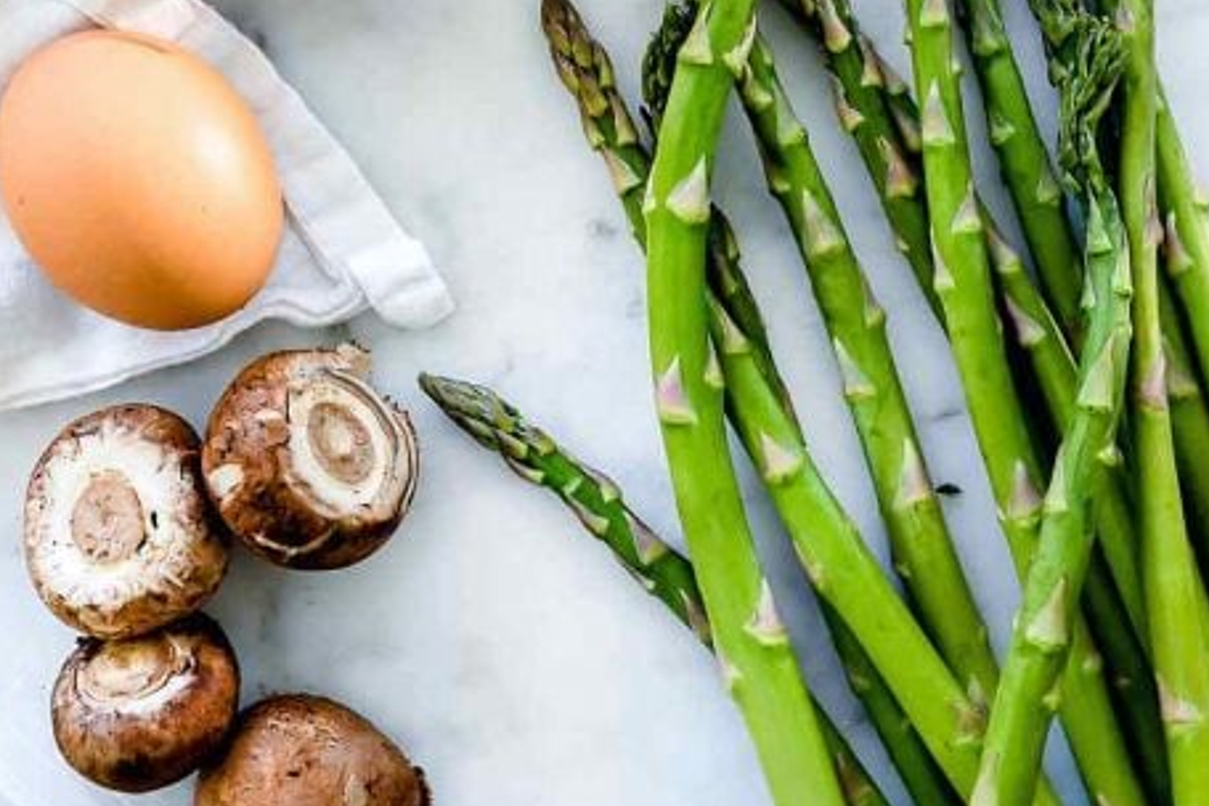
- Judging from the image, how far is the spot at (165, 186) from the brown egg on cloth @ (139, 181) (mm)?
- About 4 millimetres apart.
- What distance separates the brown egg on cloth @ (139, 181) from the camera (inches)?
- 24.1 inches or so.
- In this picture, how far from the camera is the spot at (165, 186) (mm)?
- Depth: 614 millimetres.
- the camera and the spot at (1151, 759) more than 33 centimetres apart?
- yes
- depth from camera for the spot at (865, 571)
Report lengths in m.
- The depth is 0.630 metres.
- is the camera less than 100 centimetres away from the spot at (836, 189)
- yes
